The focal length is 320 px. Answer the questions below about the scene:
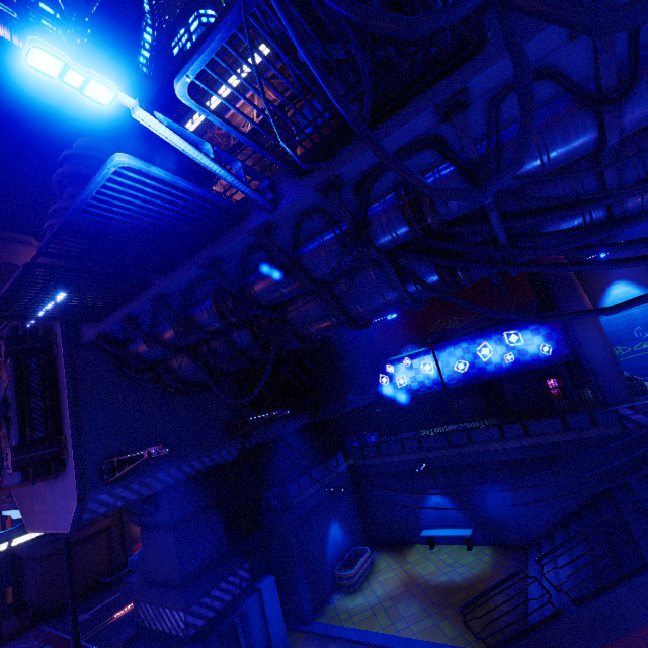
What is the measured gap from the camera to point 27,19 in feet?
255

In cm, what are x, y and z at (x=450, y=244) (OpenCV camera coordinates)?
(221, -139, 567)

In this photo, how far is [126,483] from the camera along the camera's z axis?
9.38m

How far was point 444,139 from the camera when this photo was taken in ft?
15.6

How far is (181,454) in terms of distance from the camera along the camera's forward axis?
35.9 ft

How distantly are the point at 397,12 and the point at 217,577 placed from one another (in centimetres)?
1567

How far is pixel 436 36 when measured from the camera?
3.63 meters

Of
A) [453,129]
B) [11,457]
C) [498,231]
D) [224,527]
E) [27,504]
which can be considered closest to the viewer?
[453,129]

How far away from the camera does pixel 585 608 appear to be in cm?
835

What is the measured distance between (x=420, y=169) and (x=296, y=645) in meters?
16.7

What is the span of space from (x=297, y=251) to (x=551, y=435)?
47.5ft

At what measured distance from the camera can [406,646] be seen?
10906 millimetres

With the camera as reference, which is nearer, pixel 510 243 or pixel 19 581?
pixel 510 243

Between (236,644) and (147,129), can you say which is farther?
(147,129)

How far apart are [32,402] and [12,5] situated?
113 metres

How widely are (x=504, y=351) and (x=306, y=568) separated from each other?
16574 millimetres

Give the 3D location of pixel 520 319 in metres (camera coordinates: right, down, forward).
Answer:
(3.23, -0.07, 5.32)

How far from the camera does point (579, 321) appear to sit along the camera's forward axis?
1830cm

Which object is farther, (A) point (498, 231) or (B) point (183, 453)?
(B) point (183, 453)

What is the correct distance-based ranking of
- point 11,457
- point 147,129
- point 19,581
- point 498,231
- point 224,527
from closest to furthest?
point 498,231 → point 11,457 → point 224,527 → point 19,581 → point 147,129

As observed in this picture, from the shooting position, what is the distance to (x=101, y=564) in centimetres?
2358

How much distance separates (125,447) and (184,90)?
977 centimetres

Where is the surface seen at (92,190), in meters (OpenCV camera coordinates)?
(-3.17, -1.83, 4.45)
